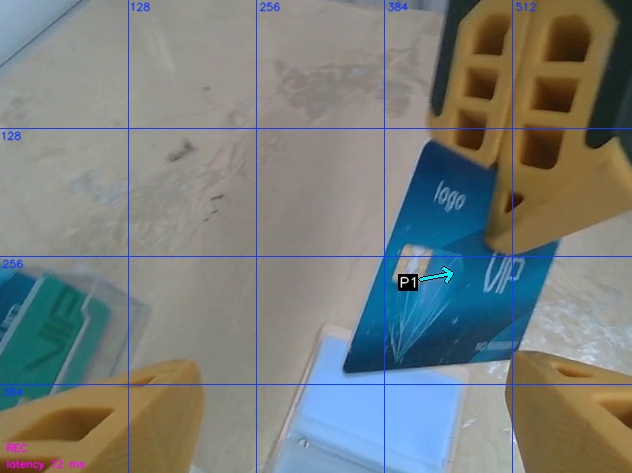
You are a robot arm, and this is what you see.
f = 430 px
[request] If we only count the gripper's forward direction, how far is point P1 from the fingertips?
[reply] 2 cm ahead.
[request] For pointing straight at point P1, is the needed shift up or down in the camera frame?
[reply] I'd say up.
